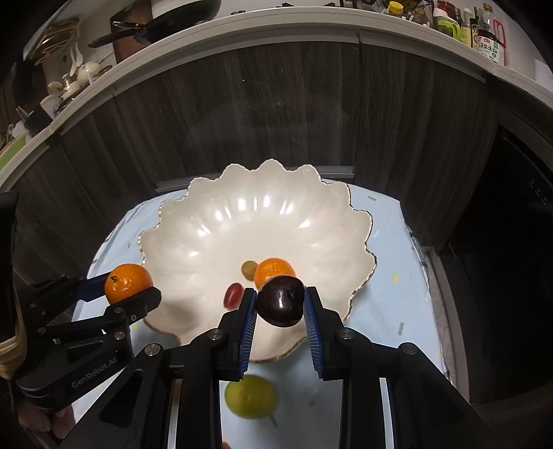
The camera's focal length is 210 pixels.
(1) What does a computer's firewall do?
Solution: Blocks unwanted network traffic
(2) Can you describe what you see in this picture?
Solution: A black gripper holds a dark round fruit over a white scalloped bowl with more fruit in it, while another gripper at the left holds an orange fruit, in a kitchen with dark wood cabinets.
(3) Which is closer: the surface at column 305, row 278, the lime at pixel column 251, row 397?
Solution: The lime at pixel column 251, row 397.
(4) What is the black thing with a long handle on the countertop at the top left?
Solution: It is a frying pan.
